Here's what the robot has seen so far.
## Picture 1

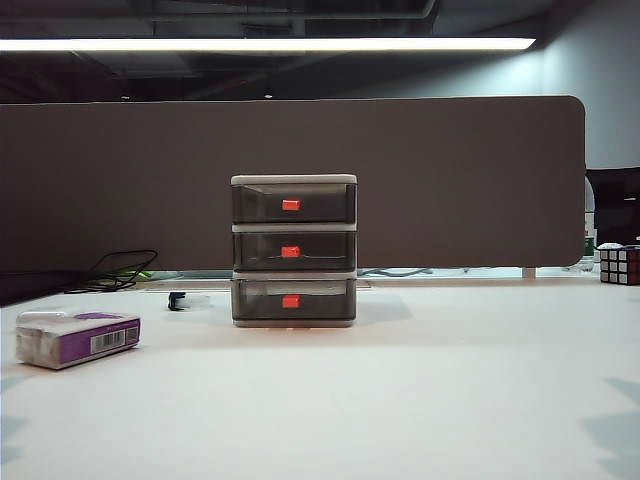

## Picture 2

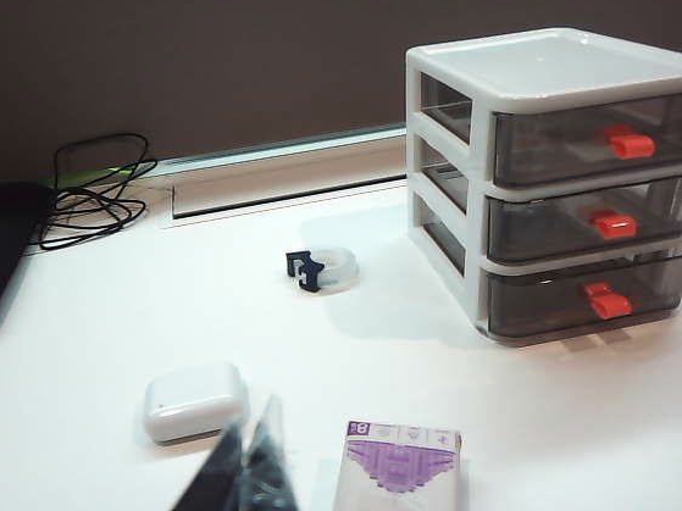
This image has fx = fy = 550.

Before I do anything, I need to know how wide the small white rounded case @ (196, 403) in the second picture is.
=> 1.6 inches
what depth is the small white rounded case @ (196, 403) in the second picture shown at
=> 11.9 inches
